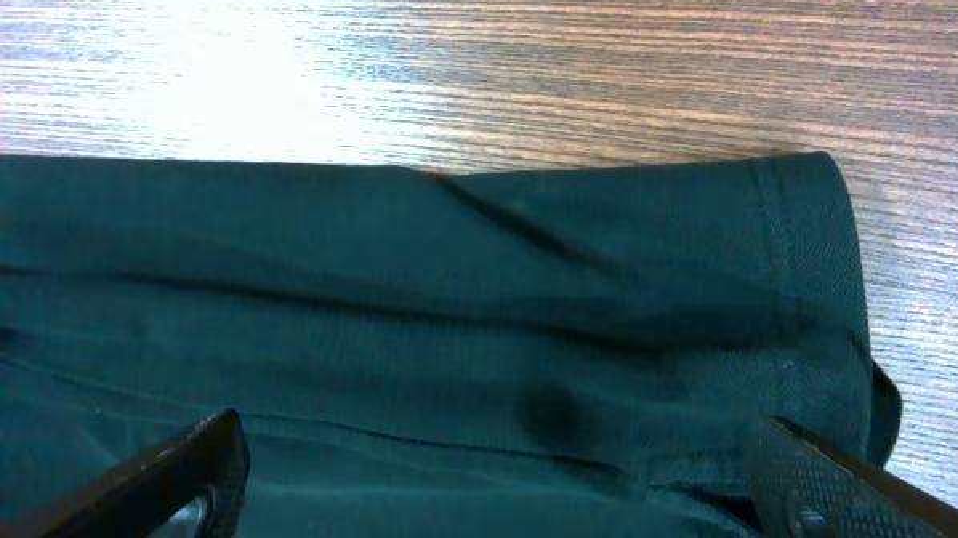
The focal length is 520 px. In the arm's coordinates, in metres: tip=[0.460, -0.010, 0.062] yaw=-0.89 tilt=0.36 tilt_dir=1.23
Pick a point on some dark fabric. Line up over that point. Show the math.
Dark fabric: at (500, 346)
Spot straight below the gripper: (551, 332)
Error right in the image ≈ -0.015 m
Error up in the image ≈ -0.006 m
Image right, in the arm's axes = (cos(yaw), sin(yaw)) = (cos(-0.89), sin(-0.89)) = (0.629, -0.777)
Image up, in the arm's axes = (-sin(yaw), cos(yaw)) = (0.777, 0.629)
Move = error right · image right + error up · image up = -0.015 · (0.629, -0.777) + (-0.006) · (0.777, 0.629) = (-0.014, 0.008) m
New position = tip + move = (0.460, -0.010) + (-0.014, 0.008) = (0.446, -0.002) m
Length of the move = √((-0.014)² + 0.008²) = 0.016 m
Lined up already (within 0.02 m)? 0.016 < 0.02, so yes
